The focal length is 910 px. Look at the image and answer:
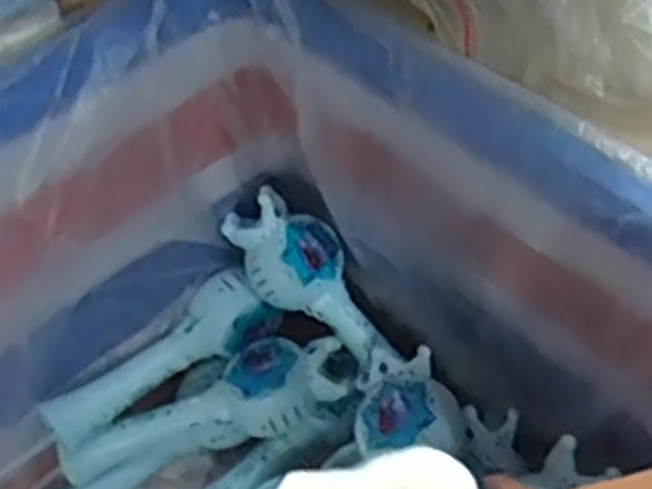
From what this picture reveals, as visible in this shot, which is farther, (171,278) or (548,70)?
(171,278)

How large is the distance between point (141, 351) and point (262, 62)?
275mm

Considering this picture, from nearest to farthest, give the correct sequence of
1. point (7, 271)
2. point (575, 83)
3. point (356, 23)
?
point (575, 83)
point (356, 23)
point (7, 271)

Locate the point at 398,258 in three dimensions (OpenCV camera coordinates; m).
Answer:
(0.059, 0.011, 0.730)

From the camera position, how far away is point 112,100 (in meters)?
0.62

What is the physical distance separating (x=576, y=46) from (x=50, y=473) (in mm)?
566

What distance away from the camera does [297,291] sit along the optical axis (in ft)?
2.56

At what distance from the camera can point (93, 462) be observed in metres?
0.79

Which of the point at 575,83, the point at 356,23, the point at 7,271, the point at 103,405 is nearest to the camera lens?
the point at 575,83

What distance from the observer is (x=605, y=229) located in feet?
1.65

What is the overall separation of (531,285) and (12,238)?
339 mm

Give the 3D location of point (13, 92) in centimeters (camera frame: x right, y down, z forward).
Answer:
(-18.4, -9.3, 59.0)

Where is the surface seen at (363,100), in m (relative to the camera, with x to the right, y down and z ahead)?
(0.026, -0.098, 0.619)

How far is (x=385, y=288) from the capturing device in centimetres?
79.2

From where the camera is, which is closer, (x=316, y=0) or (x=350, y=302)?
(x=316, y=0)

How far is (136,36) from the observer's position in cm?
61.8

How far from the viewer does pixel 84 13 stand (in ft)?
1.98

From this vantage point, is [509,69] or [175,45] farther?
[175,45]

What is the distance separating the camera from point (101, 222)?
67.6 cm

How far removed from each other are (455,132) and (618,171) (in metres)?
0.12

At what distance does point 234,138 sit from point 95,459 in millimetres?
280

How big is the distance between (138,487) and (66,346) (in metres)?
0.15

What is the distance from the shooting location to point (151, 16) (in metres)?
0.62
